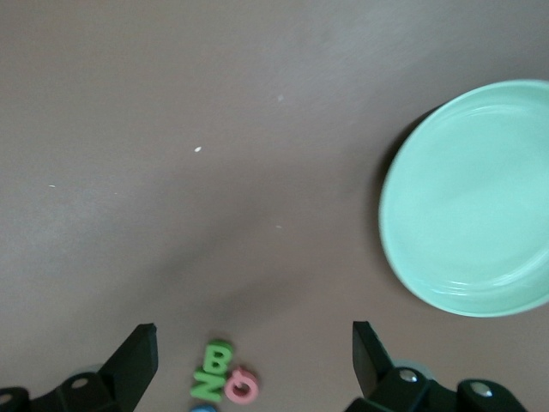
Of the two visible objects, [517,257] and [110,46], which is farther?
[517,257]

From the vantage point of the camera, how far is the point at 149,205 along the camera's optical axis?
11.64 inches

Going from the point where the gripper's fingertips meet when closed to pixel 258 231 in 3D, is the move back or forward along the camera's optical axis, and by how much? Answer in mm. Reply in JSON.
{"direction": "forward", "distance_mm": 137}

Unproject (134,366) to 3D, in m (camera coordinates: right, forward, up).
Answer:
(-0.054, 0.125, -0.060)

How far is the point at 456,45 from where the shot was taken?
0.267 m

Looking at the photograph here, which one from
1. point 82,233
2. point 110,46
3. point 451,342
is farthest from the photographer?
point 451,342

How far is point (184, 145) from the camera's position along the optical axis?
284mm

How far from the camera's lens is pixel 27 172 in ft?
0.947

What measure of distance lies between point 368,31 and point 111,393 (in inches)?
11.26

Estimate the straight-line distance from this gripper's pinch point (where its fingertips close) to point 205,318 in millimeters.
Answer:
174

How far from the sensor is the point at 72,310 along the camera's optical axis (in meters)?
0.319

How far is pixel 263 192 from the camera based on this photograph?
29.3cm

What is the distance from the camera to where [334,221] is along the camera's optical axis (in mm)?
299

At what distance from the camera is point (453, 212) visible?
294 millimetres

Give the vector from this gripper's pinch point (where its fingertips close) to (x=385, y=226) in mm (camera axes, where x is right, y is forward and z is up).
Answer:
(101, 111, 44)

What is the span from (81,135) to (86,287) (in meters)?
0.143

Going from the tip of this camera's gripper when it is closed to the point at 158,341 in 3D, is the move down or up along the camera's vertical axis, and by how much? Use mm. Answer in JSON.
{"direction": "down", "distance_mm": 73}

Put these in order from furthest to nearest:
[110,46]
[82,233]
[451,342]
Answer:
1. [451,342]
2. [82,233]
3. [110,46]

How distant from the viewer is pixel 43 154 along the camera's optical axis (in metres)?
0.285

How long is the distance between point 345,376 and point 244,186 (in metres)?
0.219

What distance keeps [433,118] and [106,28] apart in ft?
0.883

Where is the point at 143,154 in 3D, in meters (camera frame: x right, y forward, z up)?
(-0.114, 0.285, 0.046)

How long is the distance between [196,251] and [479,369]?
30.9 cm

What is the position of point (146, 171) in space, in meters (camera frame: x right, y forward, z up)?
(-0.113, 0.289, 0.032)

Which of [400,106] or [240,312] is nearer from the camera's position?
[400,106]
